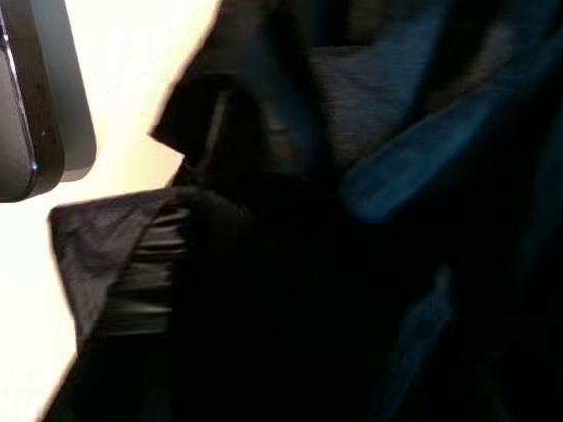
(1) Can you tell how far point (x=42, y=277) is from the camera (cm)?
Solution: 23 cm
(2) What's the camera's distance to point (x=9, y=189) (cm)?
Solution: 20 cm
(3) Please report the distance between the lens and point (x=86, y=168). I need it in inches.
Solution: 8 in
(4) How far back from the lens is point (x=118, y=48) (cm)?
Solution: 20 cm
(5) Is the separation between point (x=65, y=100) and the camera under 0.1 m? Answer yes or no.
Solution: no
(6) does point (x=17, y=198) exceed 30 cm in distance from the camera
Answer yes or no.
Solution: no
